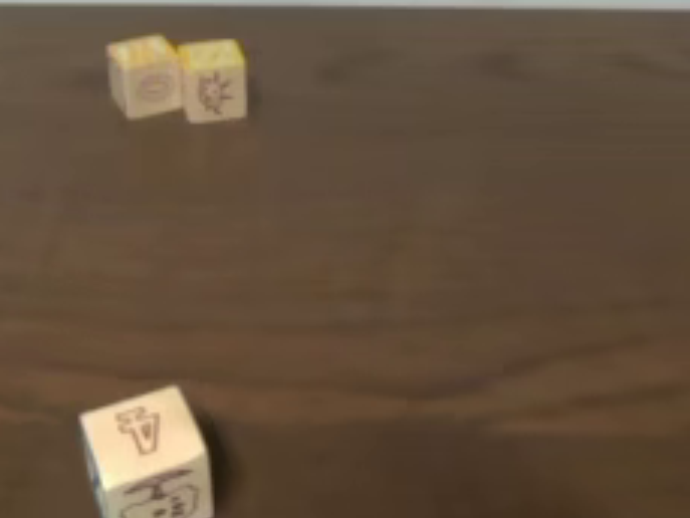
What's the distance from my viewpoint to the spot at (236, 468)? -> about 0.314 m
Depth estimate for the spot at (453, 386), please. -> about 0.342 m
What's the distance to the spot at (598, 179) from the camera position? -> about 0.441 m
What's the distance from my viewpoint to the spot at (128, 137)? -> about 0.463 m
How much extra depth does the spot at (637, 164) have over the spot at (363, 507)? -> about 0.150 m
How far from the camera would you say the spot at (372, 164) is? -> about 0.449 m
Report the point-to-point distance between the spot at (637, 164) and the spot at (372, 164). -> about 0.122 m
